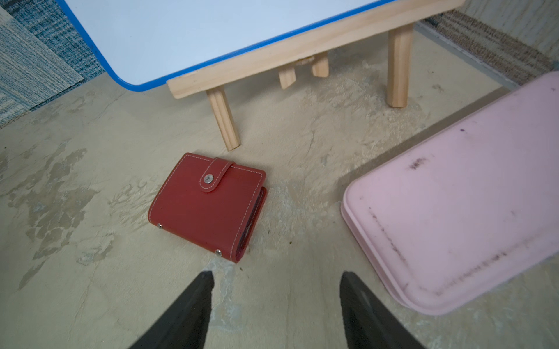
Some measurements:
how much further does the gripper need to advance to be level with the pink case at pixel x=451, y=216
roughly 41 mm
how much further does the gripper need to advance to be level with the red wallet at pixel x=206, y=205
roughly 92 mm
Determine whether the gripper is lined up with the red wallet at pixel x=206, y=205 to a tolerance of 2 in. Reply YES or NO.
NO
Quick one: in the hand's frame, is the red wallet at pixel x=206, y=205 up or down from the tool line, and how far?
down: 22 mm
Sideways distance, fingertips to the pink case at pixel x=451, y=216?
right: 114 mm
